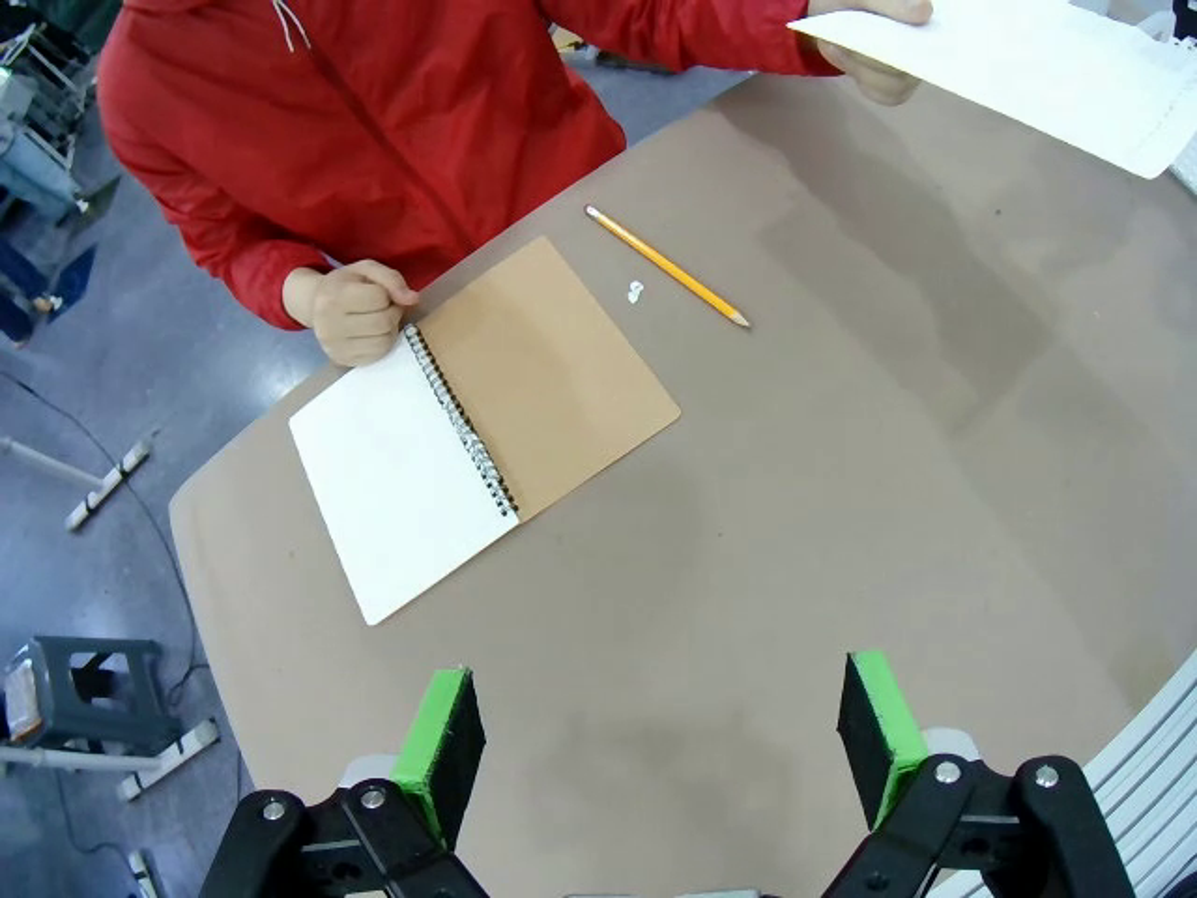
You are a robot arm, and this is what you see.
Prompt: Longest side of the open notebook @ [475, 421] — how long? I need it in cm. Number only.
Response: 27.9

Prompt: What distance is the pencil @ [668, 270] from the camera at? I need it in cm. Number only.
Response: 50.1

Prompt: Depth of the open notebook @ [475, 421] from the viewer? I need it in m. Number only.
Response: 0.511

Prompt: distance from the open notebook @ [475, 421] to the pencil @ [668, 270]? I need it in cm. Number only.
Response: 18.7

